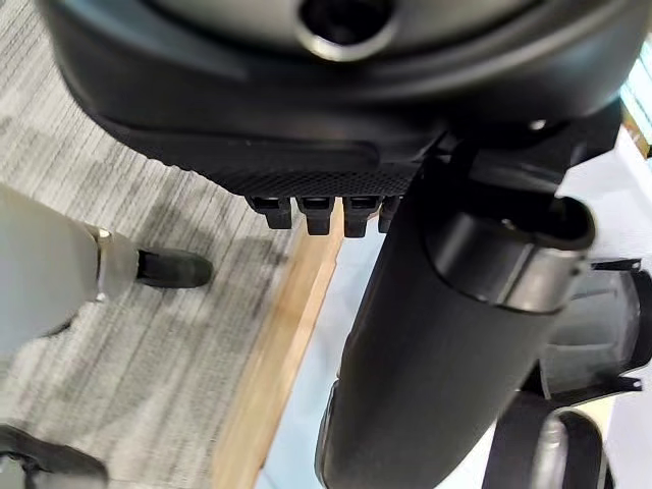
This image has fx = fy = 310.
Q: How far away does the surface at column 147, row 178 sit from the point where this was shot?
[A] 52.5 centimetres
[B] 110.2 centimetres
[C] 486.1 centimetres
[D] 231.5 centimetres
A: [A]
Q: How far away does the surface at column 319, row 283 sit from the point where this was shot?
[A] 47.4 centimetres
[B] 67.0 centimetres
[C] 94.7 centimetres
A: [A]
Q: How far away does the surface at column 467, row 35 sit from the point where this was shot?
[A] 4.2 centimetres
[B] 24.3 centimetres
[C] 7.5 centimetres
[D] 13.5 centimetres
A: [A]
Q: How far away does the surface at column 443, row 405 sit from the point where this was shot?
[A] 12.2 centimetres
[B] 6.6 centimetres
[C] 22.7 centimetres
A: [B]
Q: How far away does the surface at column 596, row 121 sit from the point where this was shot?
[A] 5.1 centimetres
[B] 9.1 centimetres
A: [A]
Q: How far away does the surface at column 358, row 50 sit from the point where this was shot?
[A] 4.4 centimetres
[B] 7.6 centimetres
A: [A]
